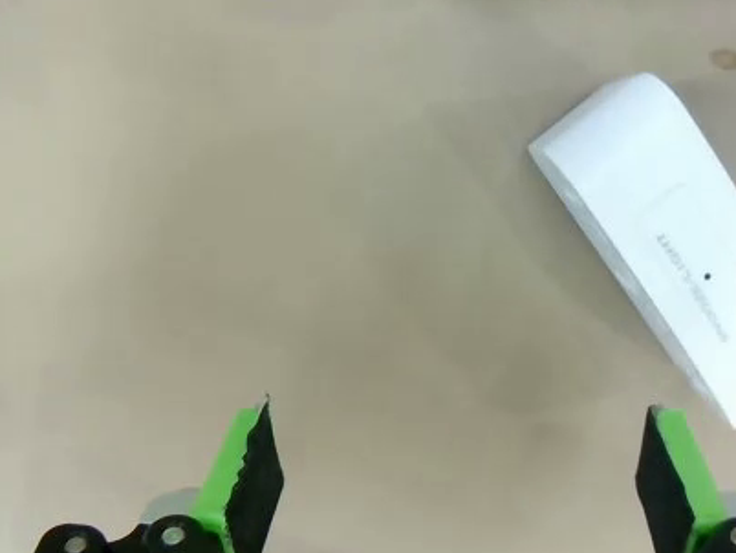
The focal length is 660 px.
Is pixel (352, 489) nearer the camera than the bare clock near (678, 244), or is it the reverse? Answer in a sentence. Pretty sure it's the bare clock near (678, 244).
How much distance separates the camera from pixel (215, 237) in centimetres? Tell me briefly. Approximately 28.8 centimeters.
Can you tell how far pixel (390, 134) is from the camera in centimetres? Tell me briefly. Close to 27.4 centimeters.
